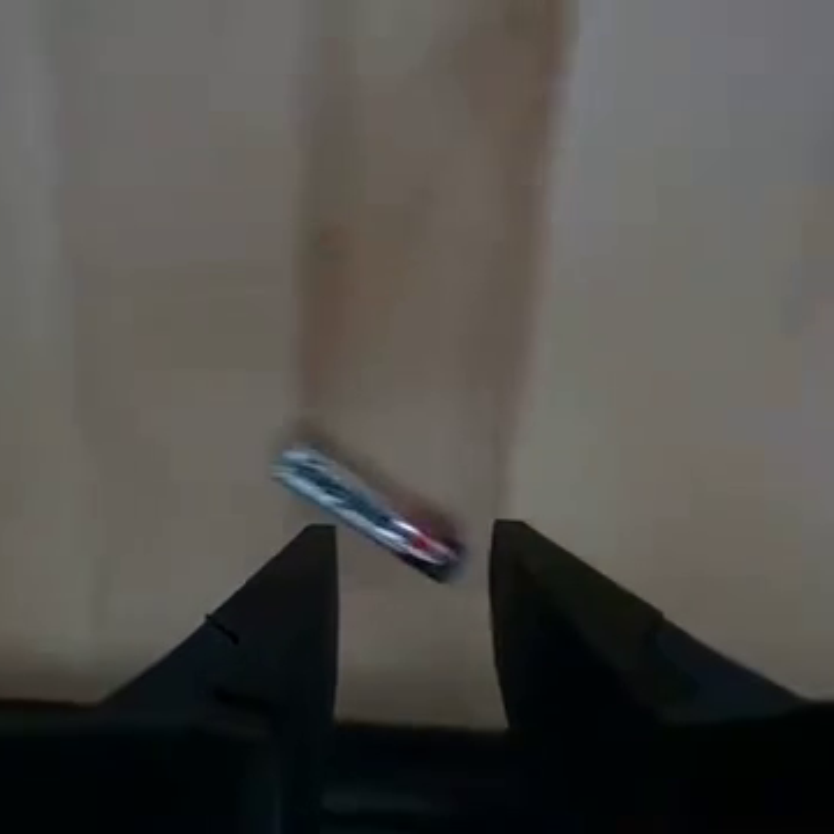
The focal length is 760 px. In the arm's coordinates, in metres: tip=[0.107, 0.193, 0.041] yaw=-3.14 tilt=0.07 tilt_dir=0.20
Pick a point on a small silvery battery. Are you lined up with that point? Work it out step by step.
Small silvery battery: at (367, 510)
Spot straight below the gripper: (393, 419)
Gap right in the image ≈ -0.005 m
Gap up in the image ≈ -0.021 m
Image right, in the arm's axes = (cos(yaw), sin(yaw)) = (cos(-3.14), sin(-3.14)) = (-1.000, -0.002)
Image up, in the arm's axes = (-sin(yaw), cos(yaw)) = (0.002, -1.000)
Move = gap right × image right + gap up × image up = -0.005 × (-1.000, -0.002) + (-0.021) × (0.002, -1.000) = (0.005, 0.021) m
New position = tip + move = (0.107, 0.193) + (0.005, 0.021) = (0.112, 0.214) m
Distance to move = √(0.005² + 0.021²) = 0.022 m
Lined up (within 0.02 m)? 0.022 ≥ 0.02, so no
